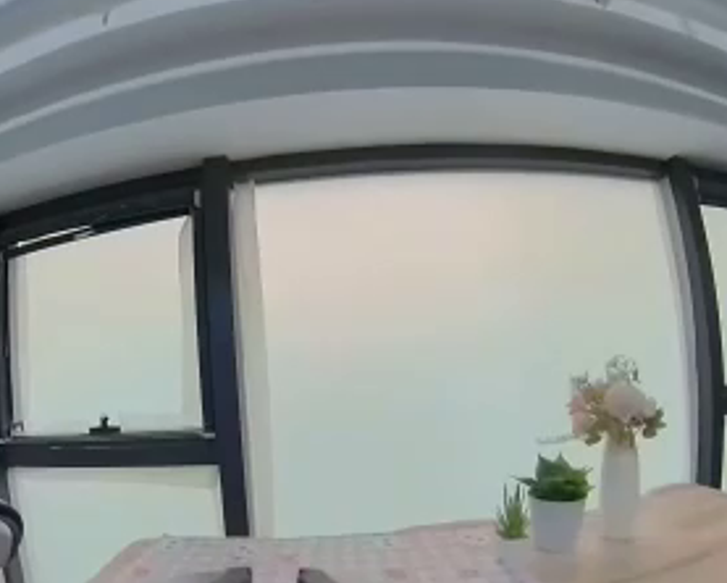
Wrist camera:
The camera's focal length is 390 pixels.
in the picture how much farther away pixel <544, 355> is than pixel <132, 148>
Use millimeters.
229 millimeters
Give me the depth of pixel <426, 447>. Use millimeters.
1167 millimeters
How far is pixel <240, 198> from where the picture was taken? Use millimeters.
1247 millimeters
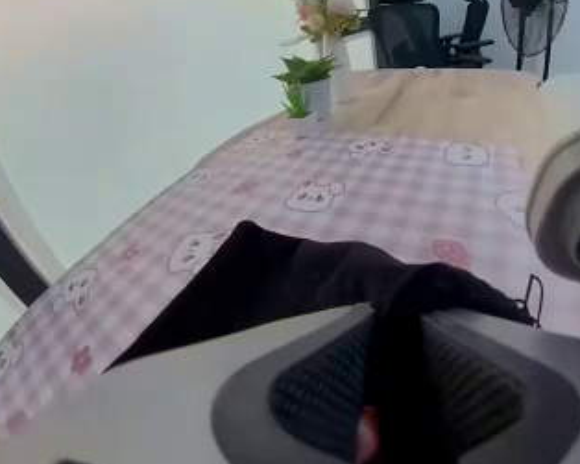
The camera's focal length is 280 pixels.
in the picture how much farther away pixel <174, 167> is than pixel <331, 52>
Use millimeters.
373 millimeters
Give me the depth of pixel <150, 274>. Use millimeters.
390 millimeters
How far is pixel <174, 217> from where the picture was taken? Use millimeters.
482 millimeters
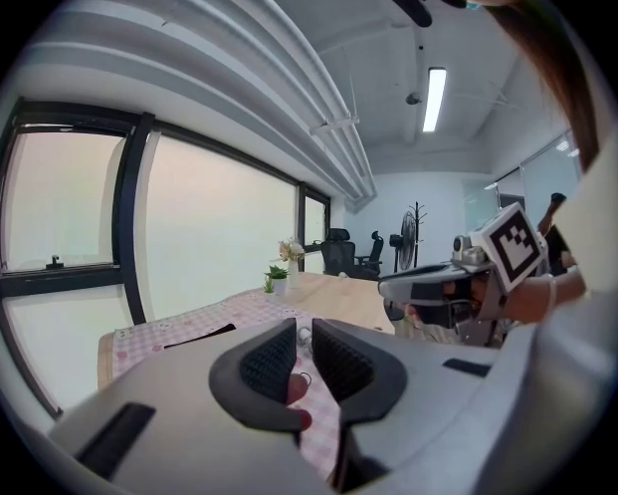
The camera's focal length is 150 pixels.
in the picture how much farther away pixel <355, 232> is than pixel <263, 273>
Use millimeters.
1953 millimeters
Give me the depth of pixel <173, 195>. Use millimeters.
728 millimeters
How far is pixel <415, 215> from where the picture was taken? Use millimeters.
2502 millimeters
